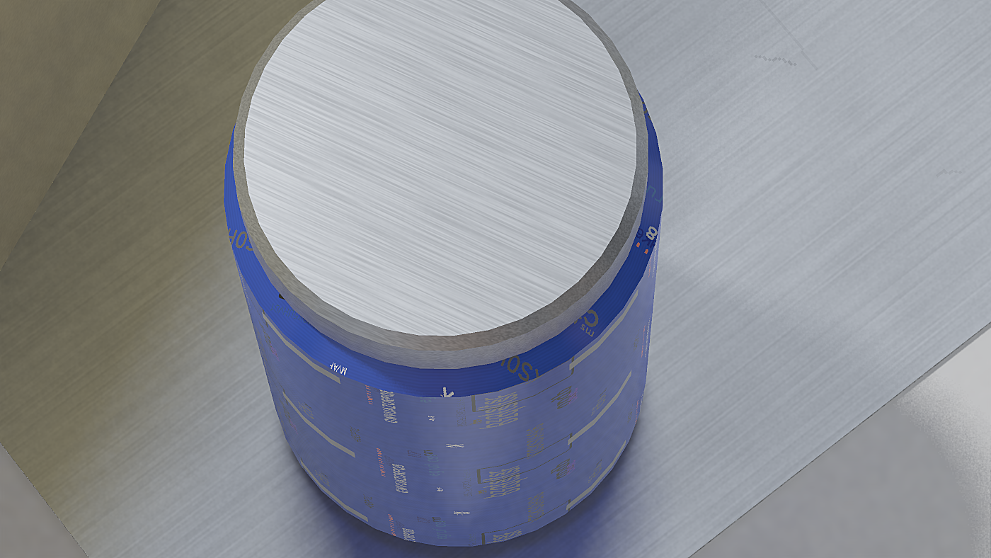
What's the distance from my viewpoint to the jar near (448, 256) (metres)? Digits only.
0.606
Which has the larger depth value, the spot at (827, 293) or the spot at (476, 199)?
spot at (827, 293)
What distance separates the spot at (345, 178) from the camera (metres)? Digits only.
0.610
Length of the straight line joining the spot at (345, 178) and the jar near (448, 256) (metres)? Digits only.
0.022
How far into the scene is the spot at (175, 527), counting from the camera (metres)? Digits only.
0.735
